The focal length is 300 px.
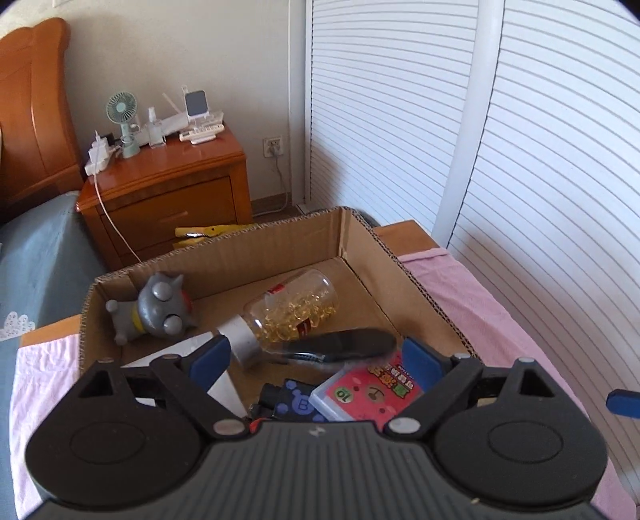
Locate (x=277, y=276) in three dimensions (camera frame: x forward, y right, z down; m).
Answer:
(0.296, -0.039, 0.008)

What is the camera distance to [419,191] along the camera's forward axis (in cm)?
66.6

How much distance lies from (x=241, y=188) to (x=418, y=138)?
0.485 meters

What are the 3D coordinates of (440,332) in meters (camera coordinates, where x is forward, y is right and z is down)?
(0.190, 0.086, 0.044)

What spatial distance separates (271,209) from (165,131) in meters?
0.641

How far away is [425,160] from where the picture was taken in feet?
2.000

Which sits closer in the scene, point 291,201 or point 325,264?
point 325,264

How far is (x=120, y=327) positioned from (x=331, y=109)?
0.945 metres

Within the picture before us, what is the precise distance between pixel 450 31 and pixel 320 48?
0.585 meters

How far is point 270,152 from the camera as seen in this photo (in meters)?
1.168

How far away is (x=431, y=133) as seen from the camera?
0.558 metres

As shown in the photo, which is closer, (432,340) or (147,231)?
(432,340)

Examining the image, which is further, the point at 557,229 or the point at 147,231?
the point at 147,231

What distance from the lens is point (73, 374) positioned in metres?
0.214

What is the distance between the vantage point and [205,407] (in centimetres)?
6.6

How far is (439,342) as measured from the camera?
0.633ft

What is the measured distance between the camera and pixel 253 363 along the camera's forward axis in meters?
0.211
